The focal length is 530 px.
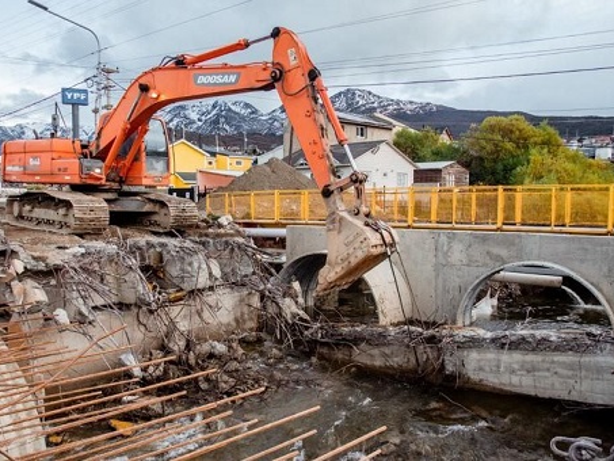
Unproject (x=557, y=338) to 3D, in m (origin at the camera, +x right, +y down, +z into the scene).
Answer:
(3.83, 1.65, 8.48)

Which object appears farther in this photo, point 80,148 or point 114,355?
point 80,148

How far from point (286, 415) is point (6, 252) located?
5.05m

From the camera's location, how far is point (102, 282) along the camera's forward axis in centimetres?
872

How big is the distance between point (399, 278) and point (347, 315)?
9.30 ft

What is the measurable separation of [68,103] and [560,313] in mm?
18644

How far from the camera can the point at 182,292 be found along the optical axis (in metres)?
9.97

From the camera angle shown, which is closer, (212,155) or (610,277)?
(610,277)

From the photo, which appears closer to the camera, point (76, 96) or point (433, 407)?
point (433, 407)

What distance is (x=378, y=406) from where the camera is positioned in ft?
26.7

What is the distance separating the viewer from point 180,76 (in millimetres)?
9622

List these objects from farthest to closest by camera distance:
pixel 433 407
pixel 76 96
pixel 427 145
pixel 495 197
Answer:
pixel 427 145 → pixel 76 96 → pixel 495 197 → pixel 433 407

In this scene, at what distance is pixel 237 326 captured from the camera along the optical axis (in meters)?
10.9

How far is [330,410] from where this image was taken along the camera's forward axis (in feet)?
26.1

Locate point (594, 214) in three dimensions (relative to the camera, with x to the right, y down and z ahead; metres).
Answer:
(5.39, -0.29, 10.47)

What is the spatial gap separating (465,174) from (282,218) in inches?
949

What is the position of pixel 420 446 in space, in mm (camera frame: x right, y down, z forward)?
(1440, 2753, 6909)

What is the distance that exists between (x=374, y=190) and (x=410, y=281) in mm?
2786

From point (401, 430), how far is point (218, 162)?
40.6 metres

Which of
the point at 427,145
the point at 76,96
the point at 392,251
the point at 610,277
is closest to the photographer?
the point at 392,251

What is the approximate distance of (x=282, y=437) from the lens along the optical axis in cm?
695

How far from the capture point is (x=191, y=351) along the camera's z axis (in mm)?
9136

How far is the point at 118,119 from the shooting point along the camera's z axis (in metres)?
10.8
